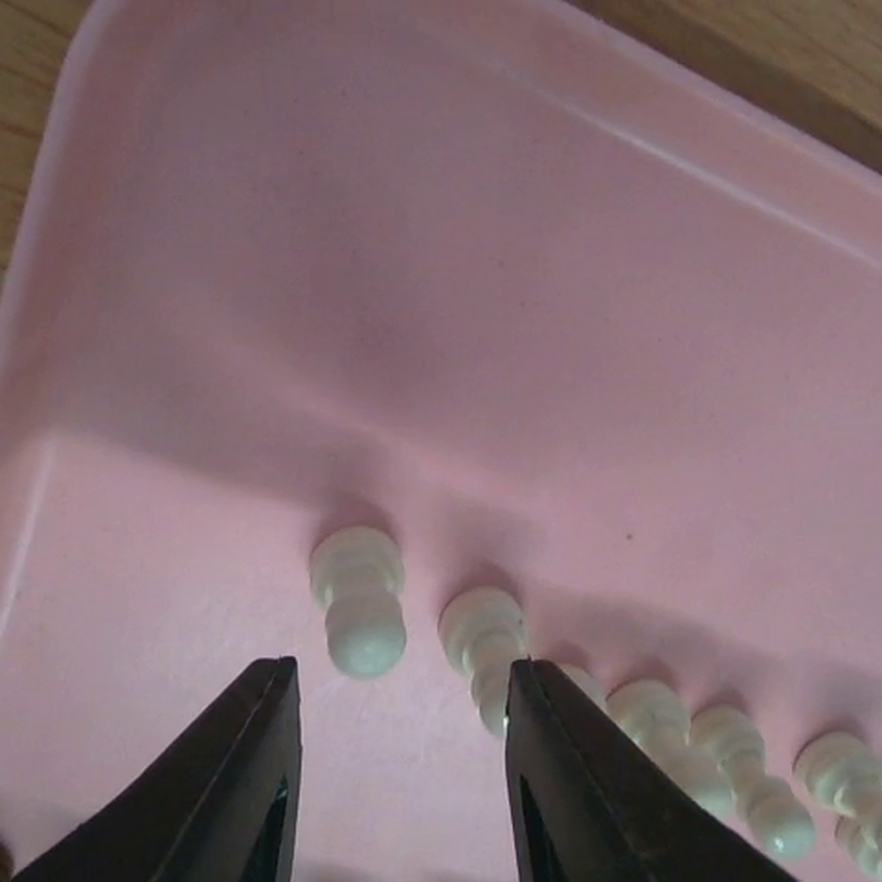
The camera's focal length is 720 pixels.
Q: How far off are the gripper fingertips from the pink tray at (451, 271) (m)? Number only.
A: 0.06
